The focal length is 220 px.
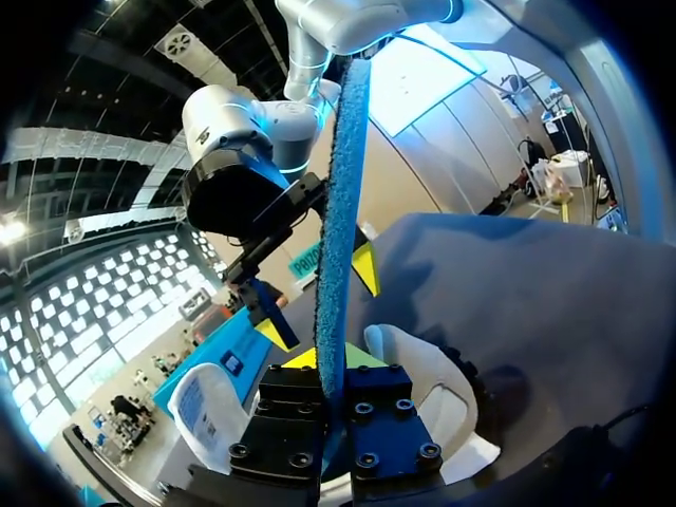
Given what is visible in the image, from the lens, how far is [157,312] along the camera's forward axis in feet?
14.907

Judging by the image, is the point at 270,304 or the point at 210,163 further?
the point at 270,304

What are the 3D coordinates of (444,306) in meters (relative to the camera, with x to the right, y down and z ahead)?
(0.142, 0.063, 0.265)

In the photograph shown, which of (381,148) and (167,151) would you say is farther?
(167,151)

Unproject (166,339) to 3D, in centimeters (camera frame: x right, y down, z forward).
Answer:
(-458.0, 217.6, 443.9)

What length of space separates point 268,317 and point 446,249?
34.9cm

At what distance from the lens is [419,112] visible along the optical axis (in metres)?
1.380

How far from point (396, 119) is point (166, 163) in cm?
554.8

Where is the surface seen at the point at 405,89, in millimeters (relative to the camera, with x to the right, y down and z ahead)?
(534, -1319, 1307)

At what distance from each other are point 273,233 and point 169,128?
5.596 metres

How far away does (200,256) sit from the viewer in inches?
244.00

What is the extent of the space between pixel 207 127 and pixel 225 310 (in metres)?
3.765

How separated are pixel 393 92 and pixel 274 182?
1.810 meters

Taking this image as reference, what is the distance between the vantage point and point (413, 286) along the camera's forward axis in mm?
370

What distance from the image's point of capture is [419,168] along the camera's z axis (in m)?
1.861

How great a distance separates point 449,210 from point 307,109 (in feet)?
6.682

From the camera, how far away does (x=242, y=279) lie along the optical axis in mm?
201

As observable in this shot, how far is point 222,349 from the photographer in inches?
17.64

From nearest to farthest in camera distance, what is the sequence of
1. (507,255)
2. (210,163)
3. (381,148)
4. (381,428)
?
(381,428) < (210,163) < (507,255) < (381,148)

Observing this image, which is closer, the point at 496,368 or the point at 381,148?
the point at 496,368

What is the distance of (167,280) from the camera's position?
17.051ft

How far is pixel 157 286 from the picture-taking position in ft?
15.989

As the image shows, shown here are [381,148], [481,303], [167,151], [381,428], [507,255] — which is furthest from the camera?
[167,151]
